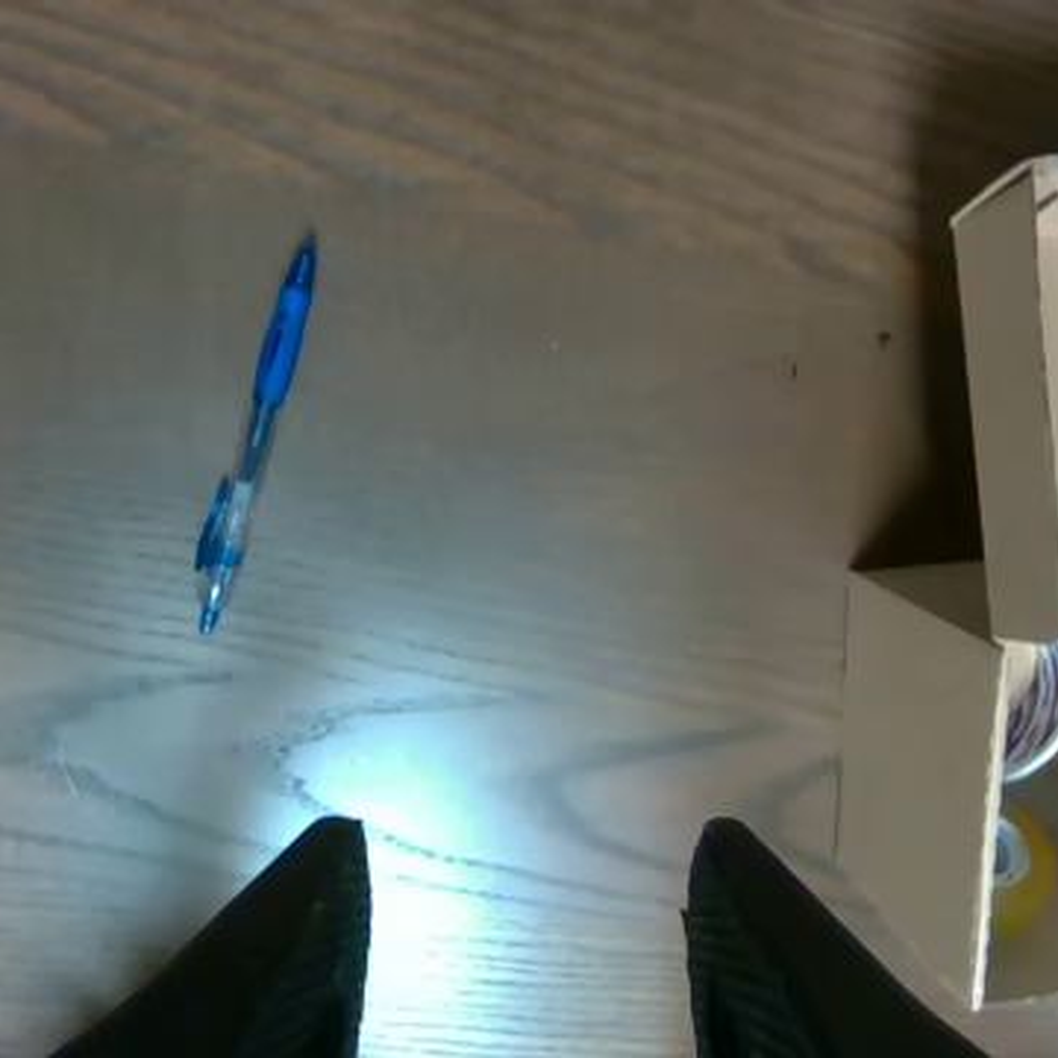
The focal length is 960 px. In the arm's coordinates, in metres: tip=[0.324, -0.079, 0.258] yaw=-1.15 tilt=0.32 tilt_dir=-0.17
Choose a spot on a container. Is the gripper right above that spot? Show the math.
Container: at (909, 739)
Spot straight below the gripper: (388, 482)
Offset right in the image ≈ 0.187 m
Offset up in the image ≈ -0.090 m
Image right, in the arm's axes = (cos(yaw), sin(yaw)) = (cos(-1.15), sin(-1.15)) = (0.408, -0.913)
Image up, in the arm's axes = (-sin(yaw), cos(yaw)) = (0.913, 0.408)
Move = offset right × image right + offset up × image up = 0.187 × (0.408, -0.913) + (-0.090) × (0.913, 0.408) = (-0.006, -0.207) m
Goal = tip + move = (0.324, -0.079) + (-0.006, -0.207) = (0.318, -0.286) m
Length of the move = √((-0.006)² + (-0.207)²) = 0.207 m
Lined up (within 0.02 m)? 0.207 ≥ 0.02, so no
